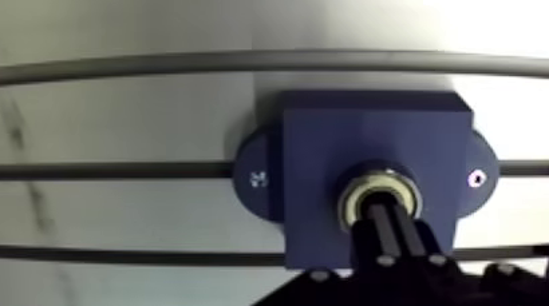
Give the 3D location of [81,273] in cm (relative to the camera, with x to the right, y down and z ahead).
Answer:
(-10.6, 6.4, 26.0)

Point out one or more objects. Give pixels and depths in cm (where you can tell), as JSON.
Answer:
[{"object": "housing", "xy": [328, 140], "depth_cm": 19.7}, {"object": "bearing", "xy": [379, 197]}]

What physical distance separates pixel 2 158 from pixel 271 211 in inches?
5.41

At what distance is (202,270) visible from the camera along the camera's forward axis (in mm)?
256

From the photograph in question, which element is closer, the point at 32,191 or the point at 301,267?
the point at 301,267

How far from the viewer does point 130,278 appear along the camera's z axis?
260 millimetres

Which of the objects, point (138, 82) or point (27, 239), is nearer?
point (138, 82)

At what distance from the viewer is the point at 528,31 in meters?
0.196

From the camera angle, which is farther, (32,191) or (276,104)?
(32,191)

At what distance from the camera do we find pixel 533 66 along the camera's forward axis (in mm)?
212

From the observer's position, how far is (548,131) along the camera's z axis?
21.6 cm

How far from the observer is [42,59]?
210 millimetres

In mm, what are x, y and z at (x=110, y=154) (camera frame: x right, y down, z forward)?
(-75, 0, 229)

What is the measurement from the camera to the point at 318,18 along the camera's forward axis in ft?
0.657

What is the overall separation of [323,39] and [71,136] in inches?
4.79

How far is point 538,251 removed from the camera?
251 mm

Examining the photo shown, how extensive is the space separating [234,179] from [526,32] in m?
0.141

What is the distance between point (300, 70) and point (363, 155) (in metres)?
0.045
